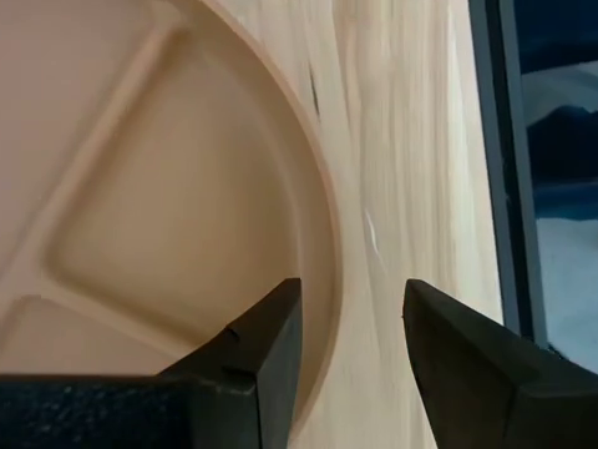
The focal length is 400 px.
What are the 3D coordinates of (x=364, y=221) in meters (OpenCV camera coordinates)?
(0.022, -0.001, 0.137)

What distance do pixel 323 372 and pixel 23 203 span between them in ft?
0.334

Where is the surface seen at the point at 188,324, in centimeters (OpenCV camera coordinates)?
(-3.3, 3.0, 12.3)

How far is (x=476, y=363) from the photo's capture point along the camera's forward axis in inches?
2.59

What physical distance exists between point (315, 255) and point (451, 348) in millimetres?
61

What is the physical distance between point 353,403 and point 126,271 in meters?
0.087

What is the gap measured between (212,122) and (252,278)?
49 millimetres

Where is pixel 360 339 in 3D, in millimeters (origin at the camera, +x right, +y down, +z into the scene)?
(21, 40, 138)

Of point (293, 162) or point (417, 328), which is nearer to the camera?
point (417, 328)

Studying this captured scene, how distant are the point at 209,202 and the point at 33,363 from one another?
0.220 feet

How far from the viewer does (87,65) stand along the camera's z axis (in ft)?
0.375

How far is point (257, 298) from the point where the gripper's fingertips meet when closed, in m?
0.030

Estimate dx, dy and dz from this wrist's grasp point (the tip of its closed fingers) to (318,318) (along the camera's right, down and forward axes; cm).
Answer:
(-0.5, 1.0, 2.0)

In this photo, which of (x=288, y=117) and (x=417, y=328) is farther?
(x=288, y=117)

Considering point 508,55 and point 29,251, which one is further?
point 508,55

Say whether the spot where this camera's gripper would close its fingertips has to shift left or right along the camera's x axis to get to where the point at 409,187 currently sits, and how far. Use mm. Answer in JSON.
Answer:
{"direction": "right", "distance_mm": 27}

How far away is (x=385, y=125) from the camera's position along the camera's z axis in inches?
5.48

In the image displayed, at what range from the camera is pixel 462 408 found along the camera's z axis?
0.071 meters

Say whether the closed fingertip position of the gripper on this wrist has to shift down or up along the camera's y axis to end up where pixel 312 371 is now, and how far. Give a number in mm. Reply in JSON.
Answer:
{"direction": "down", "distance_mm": 27}

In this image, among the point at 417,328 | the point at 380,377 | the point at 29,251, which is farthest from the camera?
the point at 380,377

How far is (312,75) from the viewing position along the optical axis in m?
0.133

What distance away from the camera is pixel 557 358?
6.2cm

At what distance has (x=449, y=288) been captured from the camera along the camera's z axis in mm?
145

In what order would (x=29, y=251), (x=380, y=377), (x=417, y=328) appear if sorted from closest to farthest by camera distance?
(x=417, y=328), (x=29, y=251), (x=380, y=377)

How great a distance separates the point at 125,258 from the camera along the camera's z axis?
0.118 metres

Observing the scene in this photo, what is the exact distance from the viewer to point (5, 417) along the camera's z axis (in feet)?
0.117

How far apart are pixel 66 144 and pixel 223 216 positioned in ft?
0.158
